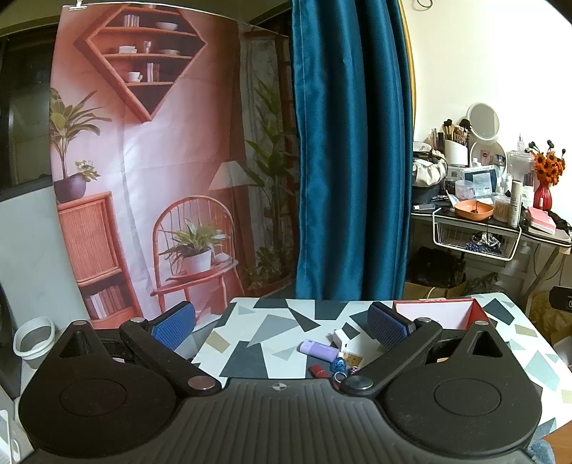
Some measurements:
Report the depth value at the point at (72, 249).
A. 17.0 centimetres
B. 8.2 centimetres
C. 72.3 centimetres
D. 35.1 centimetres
C
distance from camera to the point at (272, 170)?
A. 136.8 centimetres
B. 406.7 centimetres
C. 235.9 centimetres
A
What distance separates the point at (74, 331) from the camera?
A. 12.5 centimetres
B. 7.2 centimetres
B
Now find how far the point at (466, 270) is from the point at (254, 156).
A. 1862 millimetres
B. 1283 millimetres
B
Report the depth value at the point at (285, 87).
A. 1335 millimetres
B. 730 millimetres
A
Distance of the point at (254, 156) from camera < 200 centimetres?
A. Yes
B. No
A
